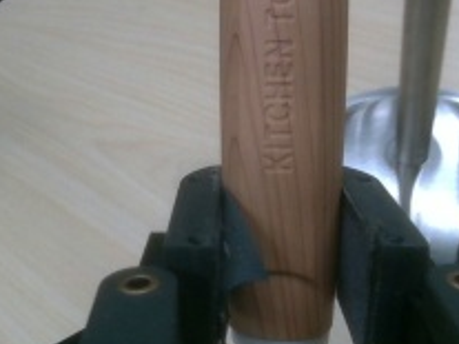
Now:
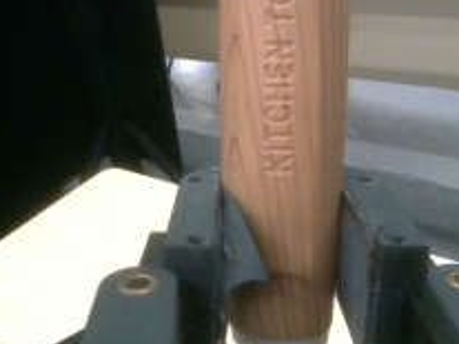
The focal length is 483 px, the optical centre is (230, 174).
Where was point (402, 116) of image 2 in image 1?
out of view
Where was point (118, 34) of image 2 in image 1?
out of view
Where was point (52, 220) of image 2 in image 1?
out of view
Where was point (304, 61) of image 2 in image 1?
moved
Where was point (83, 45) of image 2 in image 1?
out of view
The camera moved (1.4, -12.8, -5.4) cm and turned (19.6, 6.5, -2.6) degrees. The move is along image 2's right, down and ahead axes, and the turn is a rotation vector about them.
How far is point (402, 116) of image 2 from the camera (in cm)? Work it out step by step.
Same point in image 1: out of view, so can't triangulate
Estimated depth ≈ 192.1 cm
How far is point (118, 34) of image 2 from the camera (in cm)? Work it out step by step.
Same point in image 1: out of view, so can't triangulate
Estimated depth ≈ 130.6 cm
